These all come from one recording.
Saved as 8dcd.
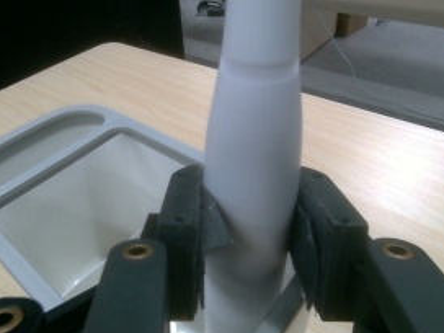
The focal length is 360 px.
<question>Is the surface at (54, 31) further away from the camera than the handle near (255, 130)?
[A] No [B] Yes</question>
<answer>[B] Yes</answer>
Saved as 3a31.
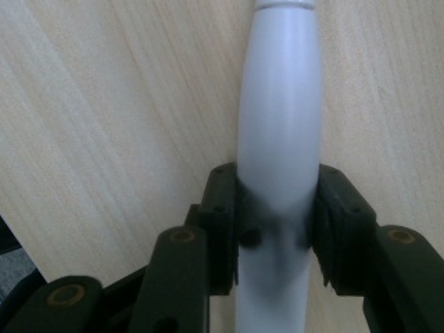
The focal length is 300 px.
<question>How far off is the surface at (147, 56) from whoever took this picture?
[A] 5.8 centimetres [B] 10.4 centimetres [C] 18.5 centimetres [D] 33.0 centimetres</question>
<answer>[B] 10.4 centimetres</answer>
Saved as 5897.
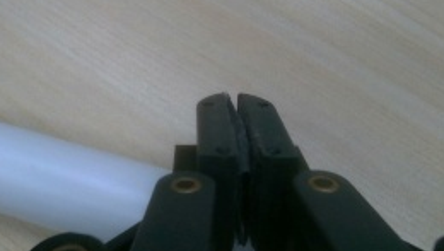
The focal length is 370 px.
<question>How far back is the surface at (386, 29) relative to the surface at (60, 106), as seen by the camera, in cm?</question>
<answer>2.2 centimetres.</answer>
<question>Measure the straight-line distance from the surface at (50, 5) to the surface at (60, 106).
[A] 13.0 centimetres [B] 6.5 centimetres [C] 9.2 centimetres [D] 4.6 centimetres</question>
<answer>[D] 4.6 centimetres</answer>
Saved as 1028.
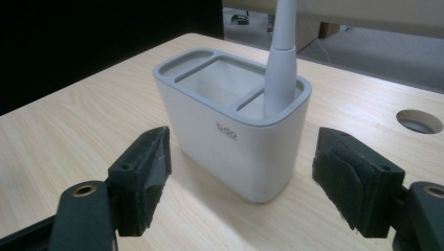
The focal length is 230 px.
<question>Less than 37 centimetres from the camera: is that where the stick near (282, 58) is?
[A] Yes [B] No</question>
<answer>[A] Yes</answer>
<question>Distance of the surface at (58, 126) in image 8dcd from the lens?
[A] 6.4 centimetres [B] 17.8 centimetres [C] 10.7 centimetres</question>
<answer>[B] 17.8 centimetres</answer>
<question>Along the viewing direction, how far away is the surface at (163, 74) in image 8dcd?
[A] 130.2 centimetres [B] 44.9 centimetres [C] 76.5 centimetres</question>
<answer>[B] 44.9 centimetres</answer>
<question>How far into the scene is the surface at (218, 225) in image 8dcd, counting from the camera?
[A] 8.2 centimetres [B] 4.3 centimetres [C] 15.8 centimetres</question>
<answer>[A] 8.2 centimetres</answer>
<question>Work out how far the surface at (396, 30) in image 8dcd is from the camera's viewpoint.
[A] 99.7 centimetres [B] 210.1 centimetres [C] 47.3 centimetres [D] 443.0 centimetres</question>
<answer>[B] 210.1 centimetres</answer>
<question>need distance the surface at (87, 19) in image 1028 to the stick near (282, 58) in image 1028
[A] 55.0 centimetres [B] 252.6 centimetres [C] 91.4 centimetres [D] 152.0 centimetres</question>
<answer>[C] 91.4 centimetres</answer>
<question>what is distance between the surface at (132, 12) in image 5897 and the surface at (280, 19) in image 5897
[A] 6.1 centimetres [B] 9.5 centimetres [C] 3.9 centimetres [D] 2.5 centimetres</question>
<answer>[A] 6.1 centimetres</answer>
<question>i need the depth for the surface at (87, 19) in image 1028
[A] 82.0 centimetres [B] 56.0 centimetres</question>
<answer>[A] 82.0 centimetres</answer>
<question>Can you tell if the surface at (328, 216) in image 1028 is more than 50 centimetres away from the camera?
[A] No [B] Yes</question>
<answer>[A] No</answer>
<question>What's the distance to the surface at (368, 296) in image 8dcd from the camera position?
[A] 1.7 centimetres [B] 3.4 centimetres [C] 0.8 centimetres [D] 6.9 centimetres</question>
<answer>[D] 6.9 centimetres</answer>
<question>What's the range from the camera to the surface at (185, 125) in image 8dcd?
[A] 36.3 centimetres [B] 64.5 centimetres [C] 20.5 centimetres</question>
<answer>[A] 36.3 centimetres</answer>
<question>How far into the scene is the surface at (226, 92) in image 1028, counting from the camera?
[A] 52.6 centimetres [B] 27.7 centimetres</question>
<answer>[B] 27.7 centimetres</answer>
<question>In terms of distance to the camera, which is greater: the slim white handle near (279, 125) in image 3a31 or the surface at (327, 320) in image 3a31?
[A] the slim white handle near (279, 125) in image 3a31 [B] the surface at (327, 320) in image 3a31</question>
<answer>[B] the surface at (327, 320) in image 3a31</answer>
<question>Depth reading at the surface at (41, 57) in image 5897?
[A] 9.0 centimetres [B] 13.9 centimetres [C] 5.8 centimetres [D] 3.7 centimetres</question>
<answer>[B] 13.9 centimetres</answer>
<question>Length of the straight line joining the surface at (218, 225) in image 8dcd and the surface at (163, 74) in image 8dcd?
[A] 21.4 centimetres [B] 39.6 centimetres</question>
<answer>[B] 39.6 centimetres</answer>
